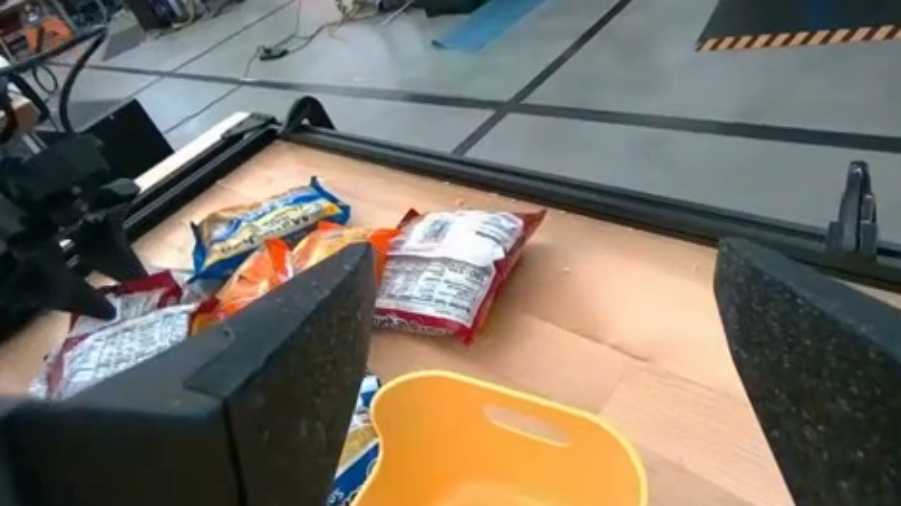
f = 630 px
Question: Should the gripper go up or down in the onboard camera view so it's aimed squarely at the yellow bin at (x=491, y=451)?
Answer: down

Question: Moving forward 150 millimetres along where it's aimed, does the hand stay short of the orange Maruchan noodle packet at (x=265, y=269)?
Answer: yes

Question: How far is the yellow bin in front of your fingers, counting only the gripper's forward direction? Use millimetres.
Answer: 129 millimetres

Question: The orange Maruchan noodle packet at (x=265, y=269) sits on which side of the fingers, left or right?
Answer: left

Question: Side offset from my fingertips to the yellow bin? Use millimetres.
Answer: left by 8 millimetres

